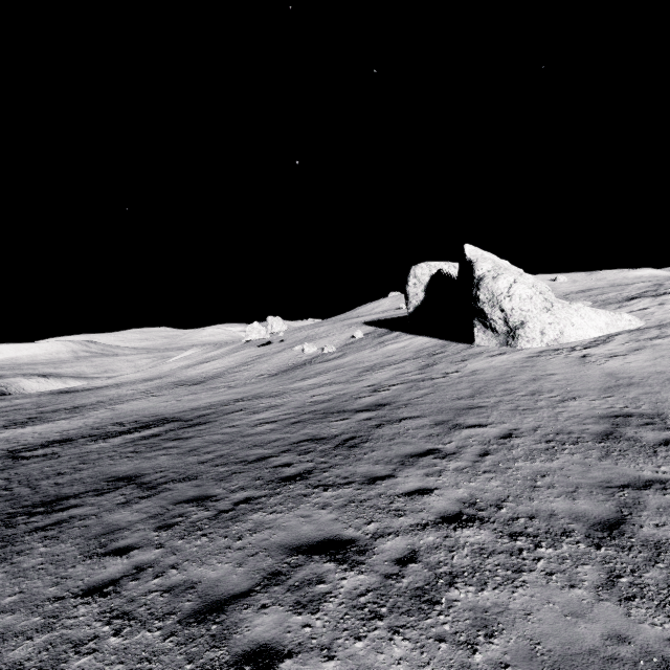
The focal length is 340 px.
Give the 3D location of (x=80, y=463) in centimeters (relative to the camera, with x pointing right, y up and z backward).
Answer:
(-1055, -531, -1386)

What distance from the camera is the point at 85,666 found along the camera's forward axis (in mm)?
3850

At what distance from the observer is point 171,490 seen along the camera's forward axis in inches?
352

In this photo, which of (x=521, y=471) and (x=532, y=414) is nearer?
(x=521, y=471)

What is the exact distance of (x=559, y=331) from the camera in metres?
19.3

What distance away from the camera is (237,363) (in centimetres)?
5153

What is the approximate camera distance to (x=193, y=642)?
157 inches

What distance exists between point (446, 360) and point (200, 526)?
682 inches

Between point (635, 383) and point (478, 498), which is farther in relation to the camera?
point (635, 383)

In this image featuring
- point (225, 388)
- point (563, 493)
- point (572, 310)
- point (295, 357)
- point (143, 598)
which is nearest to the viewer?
point (143, 598)

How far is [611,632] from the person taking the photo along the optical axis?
137 inches

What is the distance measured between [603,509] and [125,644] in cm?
721

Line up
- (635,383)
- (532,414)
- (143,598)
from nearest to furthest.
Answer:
(143,598), (532,414), (635,383)

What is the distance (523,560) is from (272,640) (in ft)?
11.3

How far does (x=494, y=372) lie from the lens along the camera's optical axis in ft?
53.8

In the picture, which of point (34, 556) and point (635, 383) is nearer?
point (34, 556)

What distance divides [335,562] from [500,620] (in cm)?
227

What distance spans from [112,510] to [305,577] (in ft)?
20.1

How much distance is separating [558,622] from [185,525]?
6.44 metres

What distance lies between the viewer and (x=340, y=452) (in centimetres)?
973

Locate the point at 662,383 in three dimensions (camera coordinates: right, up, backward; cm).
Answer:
(1105, -164, -1132)

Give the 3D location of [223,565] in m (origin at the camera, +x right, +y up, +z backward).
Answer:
(-1.79, -3.71, -5.38)

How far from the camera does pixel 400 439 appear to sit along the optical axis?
10023 millimetres
